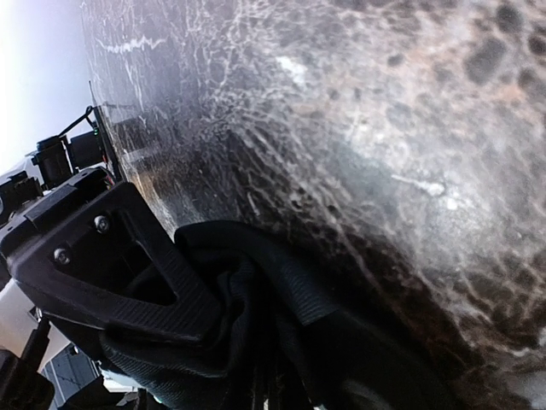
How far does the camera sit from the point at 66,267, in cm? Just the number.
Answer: 8.4
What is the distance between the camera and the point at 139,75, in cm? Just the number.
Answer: 13.8
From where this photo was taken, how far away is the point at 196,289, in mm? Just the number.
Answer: 80
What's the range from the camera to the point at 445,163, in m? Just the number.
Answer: 0.032
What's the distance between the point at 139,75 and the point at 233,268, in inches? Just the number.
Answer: 4.6
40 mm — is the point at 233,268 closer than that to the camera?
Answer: No
